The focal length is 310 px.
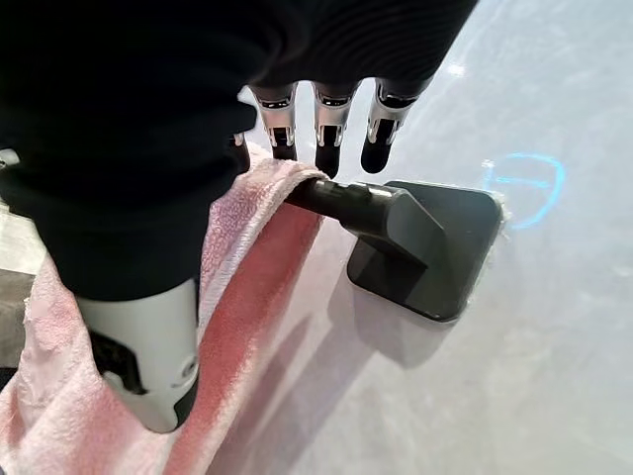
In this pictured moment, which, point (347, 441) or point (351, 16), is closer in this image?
point (351, 16)

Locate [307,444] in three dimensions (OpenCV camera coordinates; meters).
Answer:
(0.004, 0.131, 0.215)

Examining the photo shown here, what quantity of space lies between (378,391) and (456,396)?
0.150 feet

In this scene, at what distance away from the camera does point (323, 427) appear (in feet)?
0.698

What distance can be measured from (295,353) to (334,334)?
3.7 cm

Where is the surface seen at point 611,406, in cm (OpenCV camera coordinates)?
(13.5, 6.7, 13.4)

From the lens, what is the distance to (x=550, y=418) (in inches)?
5.75

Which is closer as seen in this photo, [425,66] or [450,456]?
[425,66]

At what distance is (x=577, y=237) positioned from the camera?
16.1 centimetres

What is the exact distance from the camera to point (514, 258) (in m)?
0.176

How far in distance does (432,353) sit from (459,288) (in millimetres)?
42

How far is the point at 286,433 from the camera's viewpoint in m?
0.223

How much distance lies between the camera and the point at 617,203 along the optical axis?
0.155 metres

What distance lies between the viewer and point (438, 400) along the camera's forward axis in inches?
6.99

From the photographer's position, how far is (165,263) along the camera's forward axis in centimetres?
6.1

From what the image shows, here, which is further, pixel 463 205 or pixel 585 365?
pixel 463 205

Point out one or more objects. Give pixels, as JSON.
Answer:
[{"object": "bare bar", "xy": [346, 203]}, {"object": "towel", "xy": [246, 297]}]
